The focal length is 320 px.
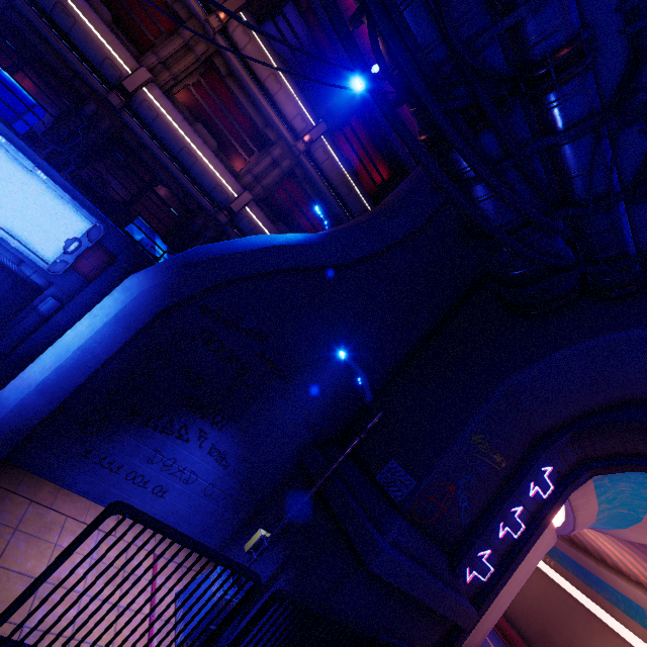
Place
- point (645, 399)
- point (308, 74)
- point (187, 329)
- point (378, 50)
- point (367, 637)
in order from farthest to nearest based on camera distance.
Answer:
point (308, 74) > point (645, 399) > point (187, 329) > point (367, 637) > point (378, 50)

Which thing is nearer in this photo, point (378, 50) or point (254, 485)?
point (378, 50)

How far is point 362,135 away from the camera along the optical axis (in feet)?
53.7

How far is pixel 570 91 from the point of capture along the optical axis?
5164 mm

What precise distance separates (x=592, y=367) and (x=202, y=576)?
9.77 metres

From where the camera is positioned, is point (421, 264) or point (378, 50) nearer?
point (378, 50)

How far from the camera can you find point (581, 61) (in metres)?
4.89

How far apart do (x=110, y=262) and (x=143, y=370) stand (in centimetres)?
300

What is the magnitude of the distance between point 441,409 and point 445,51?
7250 mm

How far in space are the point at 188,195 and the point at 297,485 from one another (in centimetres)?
1200

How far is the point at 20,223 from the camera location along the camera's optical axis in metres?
6.83

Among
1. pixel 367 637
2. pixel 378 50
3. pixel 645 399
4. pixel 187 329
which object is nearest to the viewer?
pixel 378 50

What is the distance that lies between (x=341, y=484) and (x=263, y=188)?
489 inches

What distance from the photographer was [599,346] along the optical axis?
700cm

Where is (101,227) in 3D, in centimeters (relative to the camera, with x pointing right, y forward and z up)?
(-493, 719, 212)

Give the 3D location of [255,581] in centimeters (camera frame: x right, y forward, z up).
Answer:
(-92, 434, -347)

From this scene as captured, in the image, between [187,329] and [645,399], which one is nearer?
[187,329]

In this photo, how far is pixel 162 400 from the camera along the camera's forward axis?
24.0ft

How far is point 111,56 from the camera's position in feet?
35.6

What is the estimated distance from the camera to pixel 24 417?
19.9 feet

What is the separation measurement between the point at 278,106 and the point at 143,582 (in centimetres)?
1614

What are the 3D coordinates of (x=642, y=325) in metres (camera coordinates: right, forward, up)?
(6.42, 6.51, -0.03)

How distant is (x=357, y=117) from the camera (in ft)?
52.7
